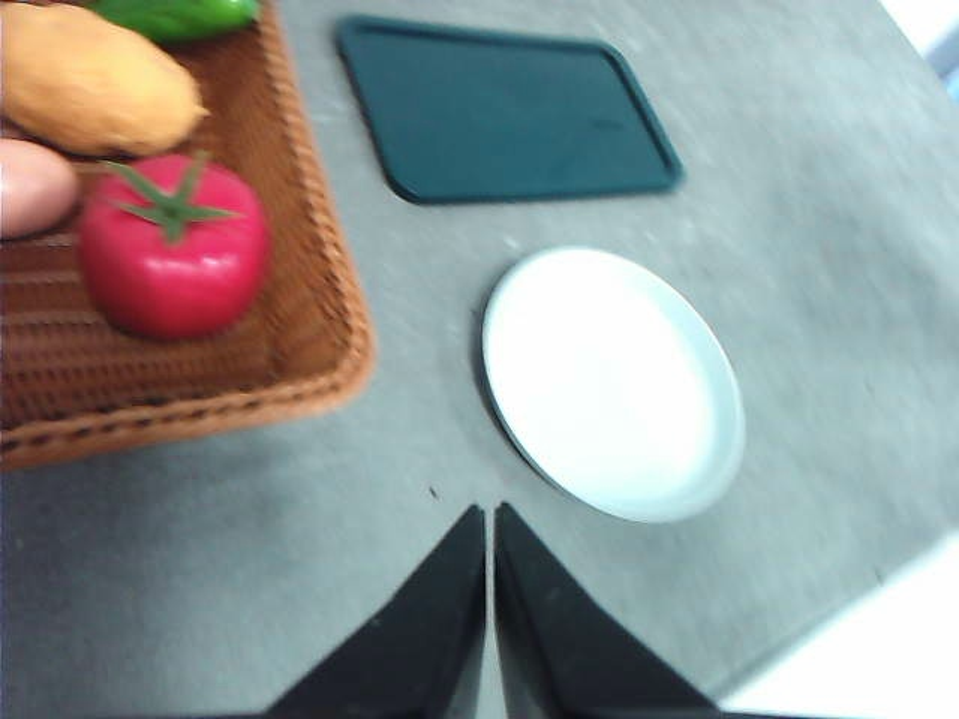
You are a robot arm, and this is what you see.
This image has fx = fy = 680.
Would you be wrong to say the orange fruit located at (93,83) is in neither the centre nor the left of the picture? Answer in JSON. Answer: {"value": "yes"}
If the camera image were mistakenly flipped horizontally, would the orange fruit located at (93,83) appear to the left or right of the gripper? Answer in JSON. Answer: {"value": "right"}
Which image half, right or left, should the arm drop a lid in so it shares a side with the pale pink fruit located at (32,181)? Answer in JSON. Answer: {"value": "left"}
